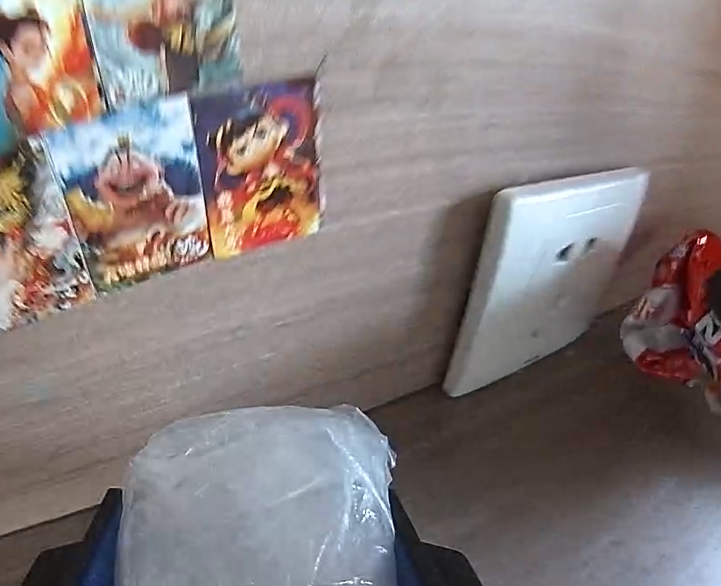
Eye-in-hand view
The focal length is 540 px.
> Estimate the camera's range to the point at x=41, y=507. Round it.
Around 14 cm.
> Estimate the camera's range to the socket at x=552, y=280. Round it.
Around 18 cm.
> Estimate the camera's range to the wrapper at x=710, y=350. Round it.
Around 17 cm.
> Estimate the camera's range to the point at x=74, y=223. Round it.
Around 10 cm.
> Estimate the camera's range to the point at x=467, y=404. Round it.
Around 20 cm.
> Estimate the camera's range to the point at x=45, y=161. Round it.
Around 9 cm.
